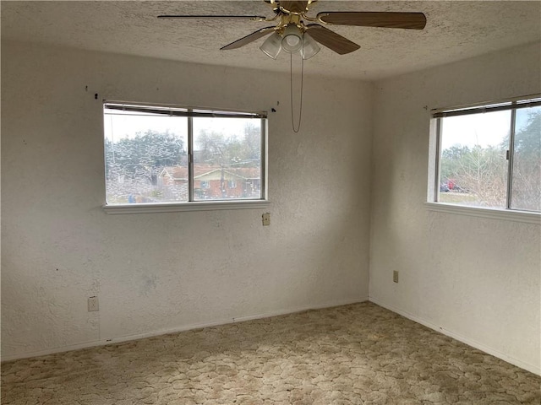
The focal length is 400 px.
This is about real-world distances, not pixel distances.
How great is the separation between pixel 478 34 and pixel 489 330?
2.21 meters

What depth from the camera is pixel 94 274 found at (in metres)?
3.17

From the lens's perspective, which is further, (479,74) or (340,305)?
(340,305)

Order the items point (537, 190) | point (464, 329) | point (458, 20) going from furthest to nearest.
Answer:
point (464, 329), point (537, 190), point (458, 20)

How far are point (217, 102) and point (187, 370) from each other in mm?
2204

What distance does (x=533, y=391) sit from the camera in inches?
102

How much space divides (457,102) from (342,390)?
2.44 meters

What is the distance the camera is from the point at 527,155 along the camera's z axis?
2.86 meters

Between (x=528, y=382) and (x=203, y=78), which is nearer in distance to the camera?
(x=528, y=382)

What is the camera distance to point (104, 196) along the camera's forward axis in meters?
3.17

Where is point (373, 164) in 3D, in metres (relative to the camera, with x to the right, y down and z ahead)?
(1.10, -0.40, 4.27)

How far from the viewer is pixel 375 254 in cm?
429

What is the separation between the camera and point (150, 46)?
9.64ft

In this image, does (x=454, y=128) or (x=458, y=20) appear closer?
(x=458, y=20)

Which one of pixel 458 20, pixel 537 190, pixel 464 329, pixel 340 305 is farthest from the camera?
pixel 340 305

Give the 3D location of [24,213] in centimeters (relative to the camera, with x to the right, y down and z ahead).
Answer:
(-182, 8, 294)

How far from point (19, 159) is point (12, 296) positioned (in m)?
1.02

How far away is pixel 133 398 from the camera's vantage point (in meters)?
2.48

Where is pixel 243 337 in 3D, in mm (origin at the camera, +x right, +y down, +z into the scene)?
(-235, 1154, 3395)

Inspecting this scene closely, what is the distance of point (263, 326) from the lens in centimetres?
361

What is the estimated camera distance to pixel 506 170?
301 cm

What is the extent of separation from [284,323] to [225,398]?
1282 millimetres

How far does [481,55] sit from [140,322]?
11.5 ft
